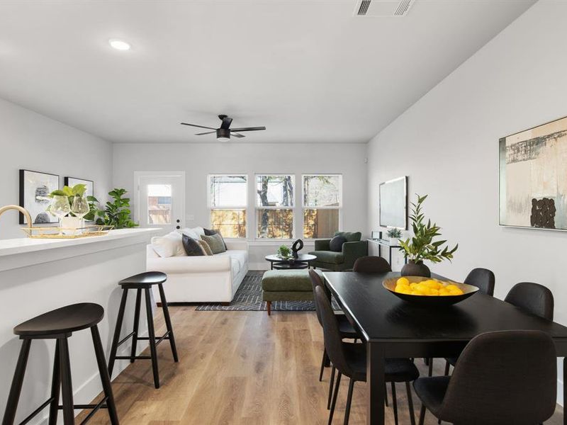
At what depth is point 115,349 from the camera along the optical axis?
2.50 meters

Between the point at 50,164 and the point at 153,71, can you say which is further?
the point at 50,164

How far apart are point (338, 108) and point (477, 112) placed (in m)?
2.05

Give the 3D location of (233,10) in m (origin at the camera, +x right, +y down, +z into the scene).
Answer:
(-0.35, -1.43, 2.47)

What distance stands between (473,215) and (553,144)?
1111mm

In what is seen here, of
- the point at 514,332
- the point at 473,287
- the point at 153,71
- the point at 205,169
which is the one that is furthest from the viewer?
the point at 205,169

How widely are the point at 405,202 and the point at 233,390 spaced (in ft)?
11.5

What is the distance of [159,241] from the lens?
477 cm

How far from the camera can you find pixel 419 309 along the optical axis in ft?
5.79

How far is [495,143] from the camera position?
2.85 metres

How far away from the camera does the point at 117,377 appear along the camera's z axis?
2696mm

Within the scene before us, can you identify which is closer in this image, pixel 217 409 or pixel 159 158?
pixel 217 409

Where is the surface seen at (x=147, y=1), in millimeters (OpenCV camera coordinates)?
(-920, -1436, 2385)

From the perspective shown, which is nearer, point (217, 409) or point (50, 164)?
point (217, 409)

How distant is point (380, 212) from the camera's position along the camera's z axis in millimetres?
6293

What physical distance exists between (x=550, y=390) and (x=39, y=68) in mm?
4596

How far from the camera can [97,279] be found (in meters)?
2.43

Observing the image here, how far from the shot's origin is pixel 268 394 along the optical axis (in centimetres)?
240

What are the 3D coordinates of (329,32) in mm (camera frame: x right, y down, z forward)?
(365, -1429, 2760)

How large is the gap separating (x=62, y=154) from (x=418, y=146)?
18.0 feet

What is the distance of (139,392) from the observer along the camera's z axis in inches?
97.0

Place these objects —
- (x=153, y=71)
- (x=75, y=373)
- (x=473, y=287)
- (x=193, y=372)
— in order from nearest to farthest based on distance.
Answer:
(x=473, y=287) < (x=75, y=373) < (x=193, y=372) < (x=153, y=71)

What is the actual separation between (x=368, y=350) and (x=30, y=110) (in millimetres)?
5672
